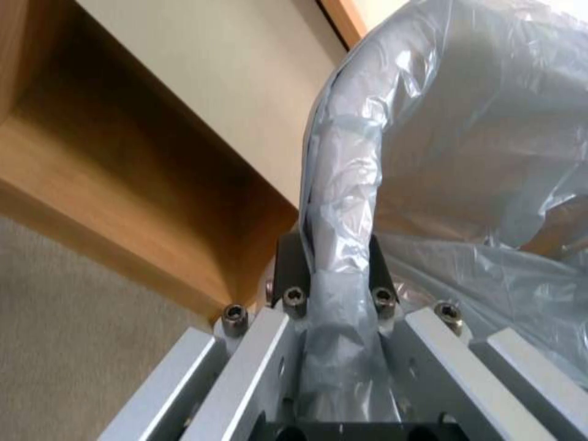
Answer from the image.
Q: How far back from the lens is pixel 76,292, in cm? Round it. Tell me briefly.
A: Pixel 76,292 has a depth from the camera of 40 cm.
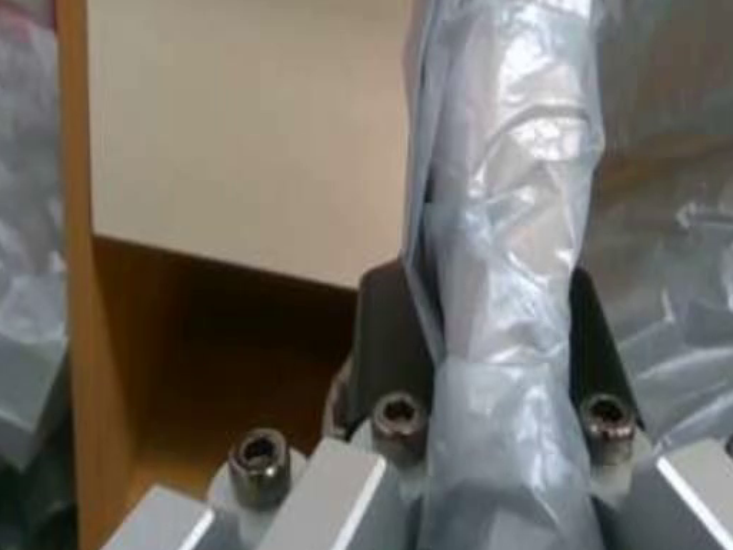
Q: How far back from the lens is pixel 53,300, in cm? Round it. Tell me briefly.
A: Pixel 53,300 has a depth from the camera of 39 cm.
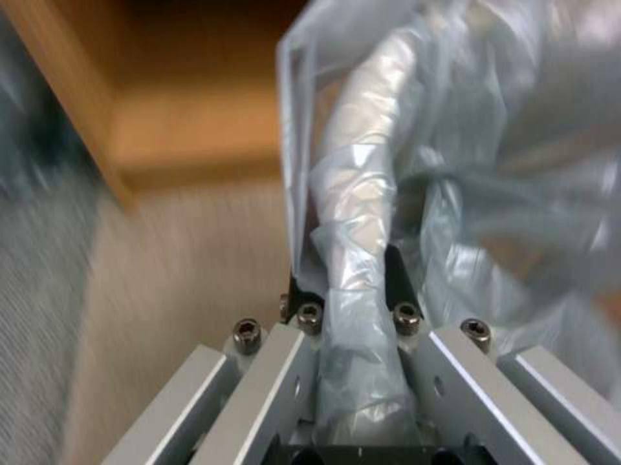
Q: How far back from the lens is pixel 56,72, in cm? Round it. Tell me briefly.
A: Pixel 56,72 has a depth from the camera of 24 cm.
